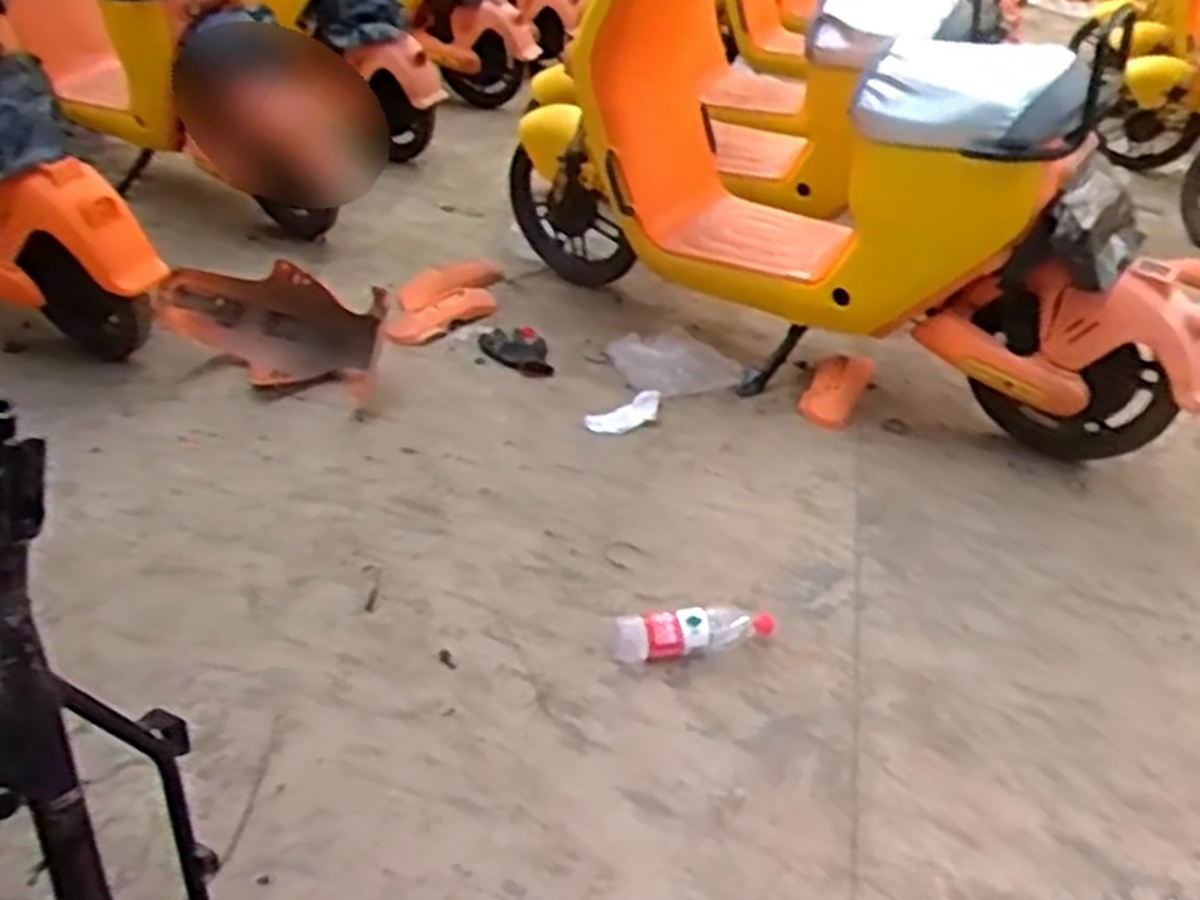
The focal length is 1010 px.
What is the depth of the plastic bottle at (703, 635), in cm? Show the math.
Edges: (612, 644), (774, 619)
Real span ~ 21.3 cm
Span in the image = sqrt((774 - 612)**2 + (644 - 619)**2) = 164 px
Depth = focal length * real span / span in the image = 1010 * 21.3 / 164 = 131.2 cm
